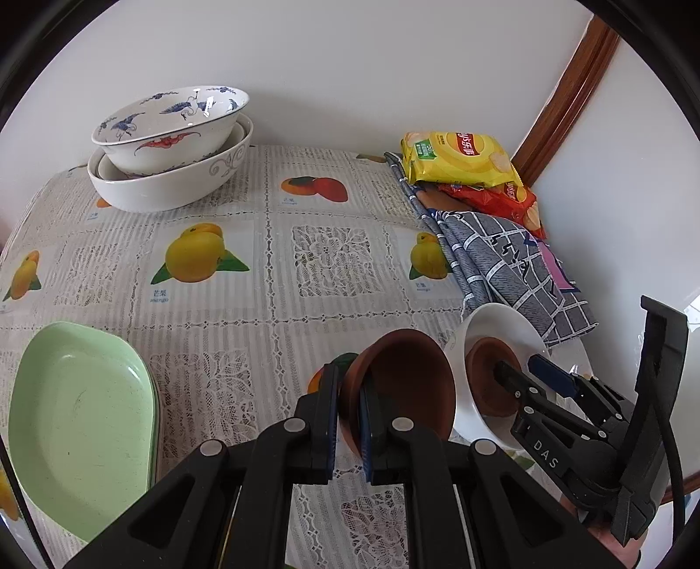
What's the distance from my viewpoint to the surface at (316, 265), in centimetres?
approx. 24.7 cm
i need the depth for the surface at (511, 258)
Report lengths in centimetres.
approx. 29.8 cm
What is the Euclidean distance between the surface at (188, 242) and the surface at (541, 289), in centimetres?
approx. 42.8 cm
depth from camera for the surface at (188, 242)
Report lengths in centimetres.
approx. 20.9 cm
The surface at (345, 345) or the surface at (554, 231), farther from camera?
the surface at (554, 231)
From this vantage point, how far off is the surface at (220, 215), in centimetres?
approx. 24.1 cm
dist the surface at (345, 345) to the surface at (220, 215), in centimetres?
approx. 17.8 cm
